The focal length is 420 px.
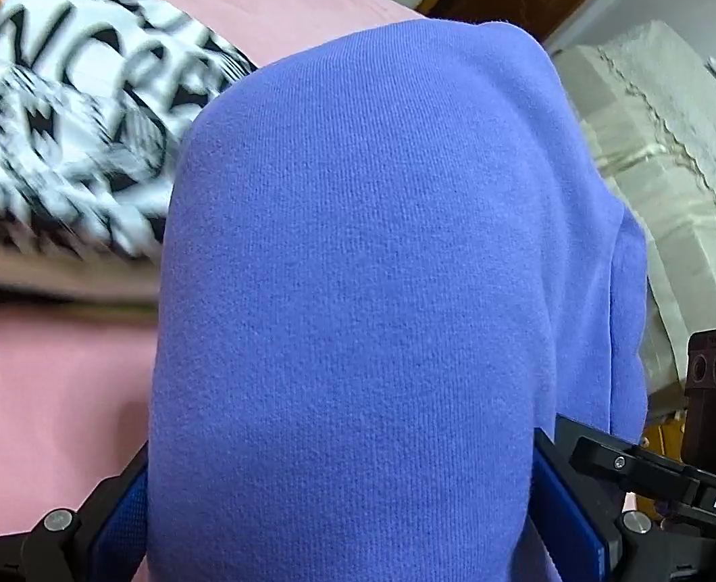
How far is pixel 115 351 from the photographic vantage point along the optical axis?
1.046ft

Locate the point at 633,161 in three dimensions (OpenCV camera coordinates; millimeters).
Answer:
(913, -442, 1117)

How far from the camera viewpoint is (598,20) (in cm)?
196.4

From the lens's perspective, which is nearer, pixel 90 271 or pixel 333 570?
pixel 333 570

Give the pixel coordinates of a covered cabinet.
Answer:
[702, 186]

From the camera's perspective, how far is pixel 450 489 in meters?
0.07

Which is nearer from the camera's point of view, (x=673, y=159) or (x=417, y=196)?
(x=417, y=196)

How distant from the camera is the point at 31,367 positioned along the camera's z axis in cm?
27.2

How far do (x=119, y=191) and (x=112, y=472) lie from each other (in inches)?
8.63

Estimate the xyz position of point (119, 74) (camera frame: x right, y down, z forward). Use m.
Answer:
(-0.183, -0.174, 0.256)

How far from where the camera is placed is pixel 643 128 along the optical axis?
1.11 m

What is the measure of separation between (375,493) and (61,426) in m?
0.32

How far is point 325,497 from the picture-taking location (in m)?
0.07

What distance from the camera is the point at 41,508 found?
0.23m

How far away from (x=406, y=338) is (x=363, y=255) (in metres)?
0.02

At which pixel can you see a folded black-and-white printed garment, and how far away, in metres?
(53, 145), 0.210 metres

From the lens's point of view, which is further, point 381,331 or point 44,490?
point 44,490

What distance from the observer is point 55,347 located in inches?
11.49

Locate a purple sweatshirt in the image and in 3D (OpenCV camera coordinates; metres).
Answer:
(364,278), at (0.001, -0.003, 0.082)
